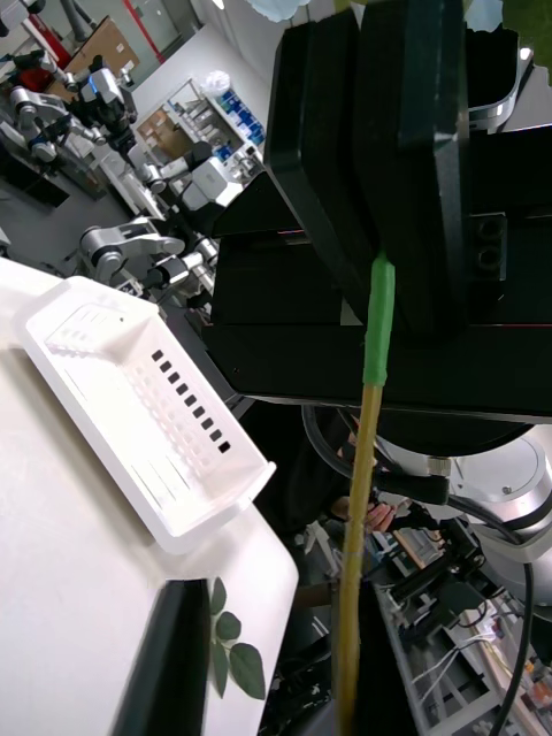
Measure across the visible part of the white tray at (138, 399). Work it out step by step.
Physical size ≈ 35.8 cm
Edge pixels: (55, 287), (228, 520)
Apparent size = sqrt((228 - 55)^2 + (520 - 287)^2) = 290 px
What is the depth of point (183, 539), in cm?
51.7
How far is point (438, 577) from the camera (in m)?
0.830
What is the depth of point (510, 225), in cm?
9.7
